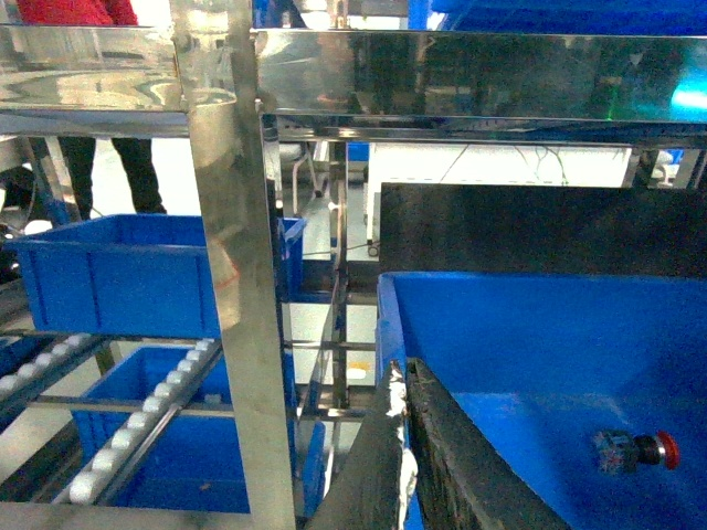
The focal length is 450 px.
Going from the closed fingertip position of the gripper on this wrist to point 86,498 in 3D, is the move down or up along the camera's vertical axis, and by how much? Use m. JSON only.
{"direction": "down", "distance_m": 0.201}

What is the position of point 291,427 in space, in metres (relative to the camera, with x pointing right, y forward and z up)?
(-0.052, 0.331, -0.114)

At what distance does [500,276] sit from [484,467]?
0.469 m

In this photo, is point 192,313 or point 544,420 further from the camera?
point 192,313

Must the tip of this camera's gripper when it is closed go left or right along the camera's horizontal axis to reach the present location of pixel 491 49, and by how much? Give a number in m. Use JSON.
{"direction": "right", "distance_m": 0.049}

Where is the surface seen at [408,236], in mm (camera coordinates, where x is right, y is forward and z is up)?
(54, 520, 45)

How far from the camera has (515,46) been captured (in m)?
0.198

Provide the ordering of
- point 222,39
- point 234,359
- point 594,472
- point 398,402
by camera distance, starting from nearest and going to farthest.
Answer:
1. point 398,402
2. point 222,39
3. point 234,359
4. point 594,472

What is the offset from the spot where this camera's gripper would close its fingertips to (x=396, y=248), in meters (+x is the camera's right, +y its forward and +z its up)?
(0.031, 0.424, 0.053)

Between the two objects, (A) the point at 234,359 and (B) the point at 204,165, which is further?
(A) the point at 234,359

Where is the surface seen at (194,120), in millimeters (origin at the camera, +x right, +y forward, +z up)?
(-81, 216, 75)

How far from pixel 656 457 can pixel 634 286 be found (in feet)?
0.611

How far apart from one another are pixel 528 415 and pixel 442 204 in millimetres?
272

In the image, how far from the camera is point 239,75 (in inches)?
8.11

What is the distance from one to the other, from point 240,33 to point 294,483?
310mm

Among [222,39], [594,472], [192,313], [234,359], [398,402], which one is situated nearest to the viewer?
[398,402]

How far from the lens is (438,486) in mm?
74

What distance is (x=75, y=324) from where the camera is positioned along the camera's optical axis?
77.8cm

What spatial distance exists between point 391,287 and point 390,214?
87mm

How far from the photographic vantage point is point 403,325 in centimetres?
53.6

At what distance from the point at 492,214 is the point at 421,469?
459 mm

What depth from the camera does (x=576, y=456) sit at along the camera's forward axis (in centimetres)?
47.4

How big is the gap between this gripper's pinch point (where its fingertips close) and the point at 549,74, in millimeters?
171

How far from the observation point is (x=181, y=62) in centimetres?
20.3

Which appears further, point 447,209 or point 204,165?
point 447,209

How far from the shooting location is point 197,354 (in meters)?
0.725

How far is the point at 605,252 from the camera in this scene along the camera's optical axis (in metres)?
0.522
